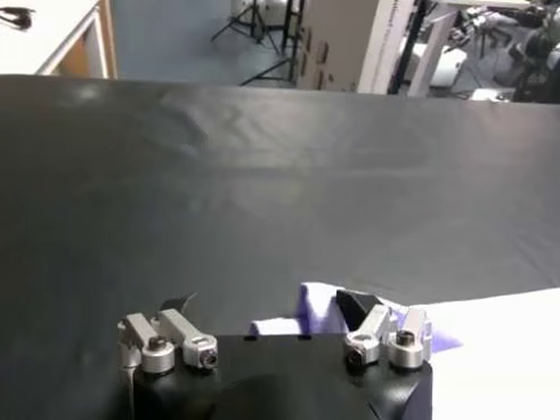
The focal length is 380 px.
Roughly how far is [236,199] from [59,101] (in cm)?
26.2

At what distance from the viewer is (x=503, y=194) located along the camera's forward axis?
0.399 m

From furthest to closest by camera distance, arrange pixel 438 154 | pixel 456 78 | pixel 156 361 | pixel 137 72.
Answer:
1. pixel 456 78
2. pixel 137 72
3. pixel 438 154
4. pixel 156 361

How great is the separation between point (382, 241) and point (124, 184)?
0.230 metres

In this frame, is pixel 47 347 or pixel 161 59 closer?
pixel 47 347

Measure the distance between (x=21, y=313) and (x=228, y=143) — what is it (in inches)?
9.74

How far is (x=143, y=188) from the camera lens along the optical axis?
327 millimetres

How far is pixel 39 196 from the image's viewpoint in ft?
0.985

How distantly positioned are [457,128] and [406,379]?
0.431m

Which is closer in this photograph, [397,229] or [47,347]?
[47,347]

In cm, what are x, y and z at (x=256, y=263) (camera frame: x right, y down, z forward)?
(-1.8, 4.0, 28.2)

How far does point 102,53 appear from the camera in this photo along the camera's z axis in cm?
96.2

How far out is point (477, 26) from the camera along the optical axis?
2024 millimetres

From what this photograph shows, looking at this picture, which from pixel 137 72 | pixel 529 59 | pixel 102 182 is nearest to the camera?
pixel 102 182

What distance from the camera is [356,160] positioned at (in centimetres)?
40.9

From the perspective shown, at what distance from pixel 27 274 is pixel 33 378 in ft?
0.255

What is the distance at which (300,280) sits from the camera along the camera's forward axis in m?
0.277

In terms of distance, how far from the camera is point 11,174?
316 mm

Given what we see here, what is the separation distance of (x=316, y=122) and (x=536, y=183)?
9.86 inches

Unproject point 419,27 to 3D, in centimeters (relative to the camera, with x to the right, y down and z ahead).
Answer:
(78.9, -103.4, 218.1)

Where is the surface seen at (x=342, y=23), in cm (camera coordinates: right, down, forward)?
(22.5, -67.4, 137.1)

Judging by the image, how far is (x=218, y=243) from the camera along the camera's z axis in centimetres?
29.1
